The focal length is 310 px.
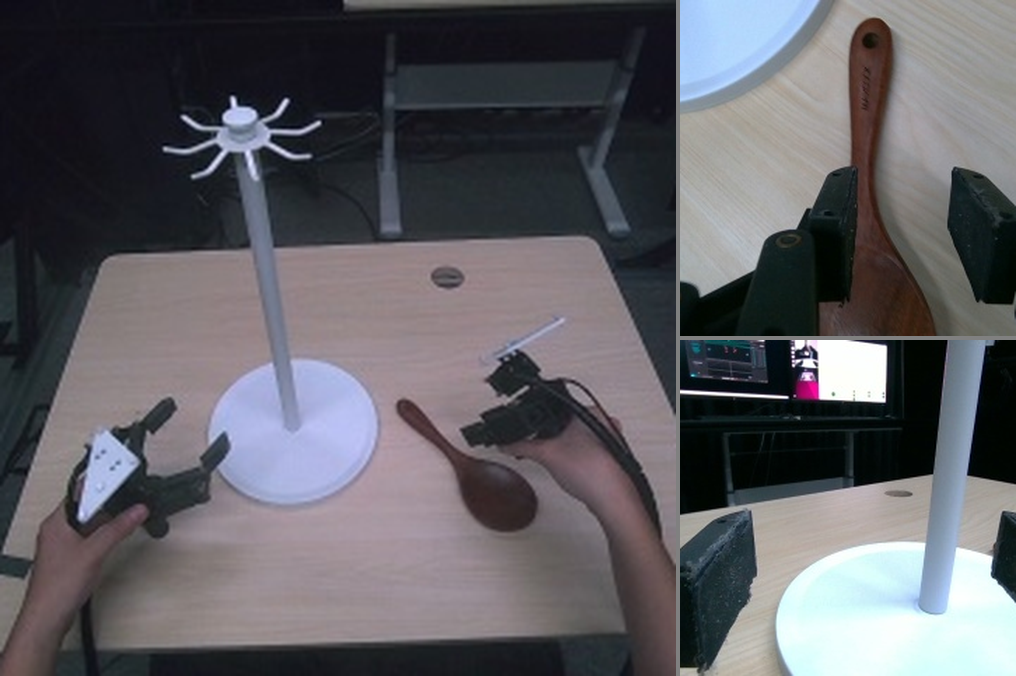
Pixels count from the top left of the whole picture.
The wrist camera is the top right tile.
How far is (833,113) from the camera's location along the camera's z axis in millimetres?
176

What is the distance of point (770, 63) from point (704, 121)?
0.180 feet

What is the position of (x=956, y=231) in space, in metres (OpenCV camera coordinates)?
(0.034, 0.020, 0.093)

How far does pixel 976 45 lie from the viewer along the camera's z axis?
0.543ft

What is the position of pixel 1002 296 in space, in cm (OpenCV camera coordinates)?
(3.8, 3.2, 7.1)

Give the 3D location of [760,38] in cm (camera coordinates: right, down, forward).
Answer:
(-5.2, -7.8, 18.7)

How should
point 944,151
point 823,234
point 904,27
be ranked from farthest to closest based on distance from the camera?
1. point 904,27
2. point 944,151
3. point 823,234

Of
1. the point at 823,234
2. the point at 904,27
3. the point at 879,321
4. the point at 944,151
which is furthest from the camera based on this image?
the point at 904,27

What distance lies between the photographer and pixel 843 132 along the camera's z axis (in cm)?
17.3

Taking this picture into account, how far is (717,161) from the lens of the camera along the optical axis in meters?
0.187

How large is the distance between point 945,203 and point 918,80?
70 millimetres

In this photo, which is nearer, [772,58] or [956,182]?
[956,182]

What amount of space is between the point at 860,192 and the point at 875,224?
0.017 m

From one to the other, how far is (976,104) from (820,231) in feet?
0.406

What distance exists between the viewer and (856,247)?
0.145 metres

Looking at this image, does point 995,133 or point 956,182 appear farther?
point 995,133

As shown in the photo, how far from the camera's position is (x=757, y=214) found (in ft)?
0.569

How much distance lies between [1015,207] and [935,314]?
0.301 ft

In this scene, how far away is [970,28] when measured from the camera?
6.63 inches

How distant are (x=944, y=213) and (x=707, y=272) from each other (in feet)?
0.431

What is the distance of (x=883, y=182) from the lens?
0.161m

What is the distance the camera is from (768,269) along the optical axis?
0.061m
